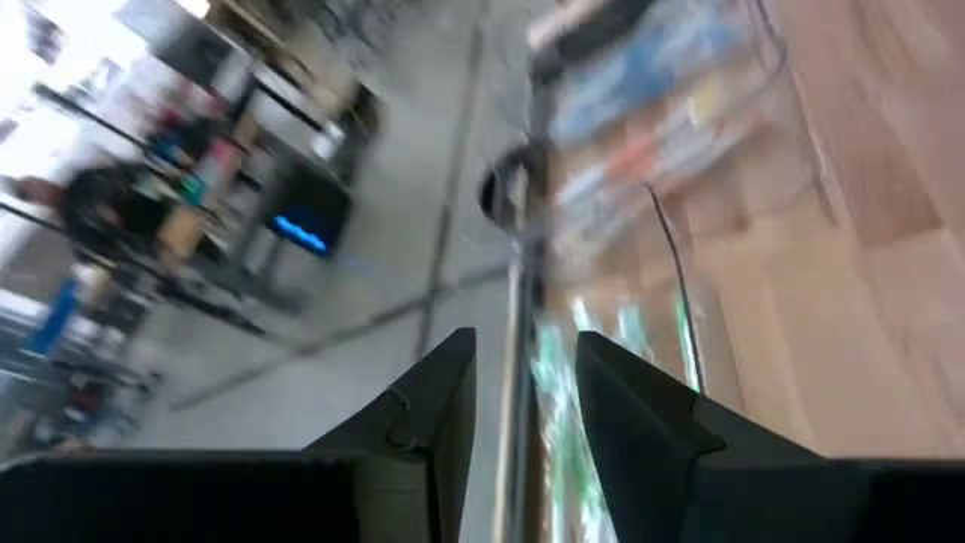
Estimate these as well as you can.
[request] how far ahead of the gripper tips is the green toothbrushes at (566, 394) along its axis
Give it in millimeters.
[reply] 219mm.
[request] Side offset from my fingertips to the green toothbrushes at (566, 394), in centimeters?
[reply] 4.9cm right.
